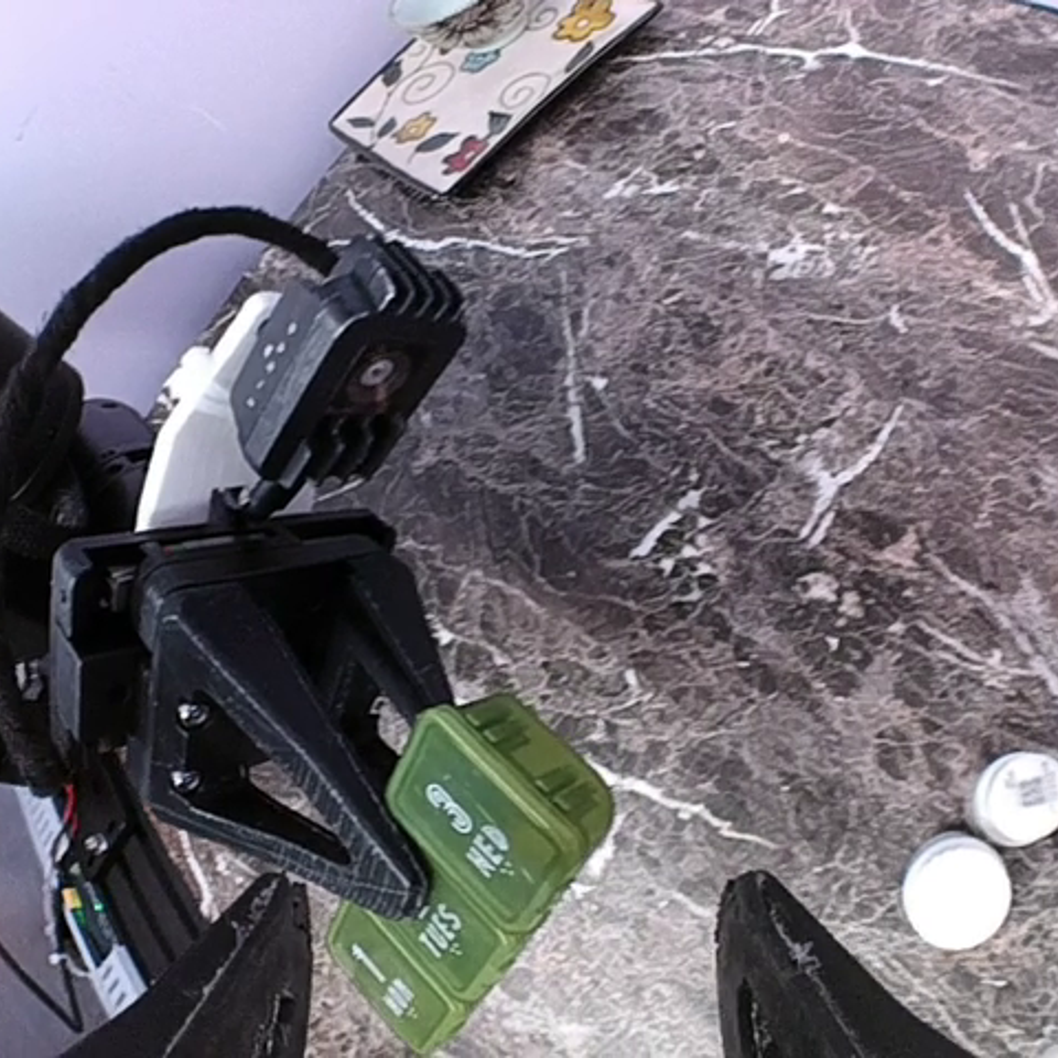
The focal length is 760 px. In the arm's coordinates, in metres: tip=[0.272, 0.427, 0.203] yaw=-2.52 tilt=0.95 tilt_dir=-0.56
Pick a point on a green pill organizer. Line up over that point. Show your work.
Green pill organizer: at (503, 810)
Going straight down, the gripper lands at: (759, 856)
Gap right in the picture ≈ -0.015 m
Gap up in the picture ≈ 0.015 m
Picture right, in the arm's axes = (cos(yaw), sin(yaw)) = (cos(-2.52), sin(-2.52)) = (-0.813, -0.582)
Picture up, in the arm's axes = (-sin(yaw), cos(yaw)) = (0.582, -0.813)
Move = gap right · picture right + gap up · picture up = -0.015 · (-0.813, -0.582) + 0.015 · (0.582, -0.813) = (0.021, -0.003) m
Target = tip + move = (0.272, 0.427) + (0.021, -0.003) = (0.293, 0.424) m
Distance to move = √(0.021² + (-0.003)²) = 0.021 m
Lined up before moving (within 0.02 m)? 0.021 ≥ 0.02, so no
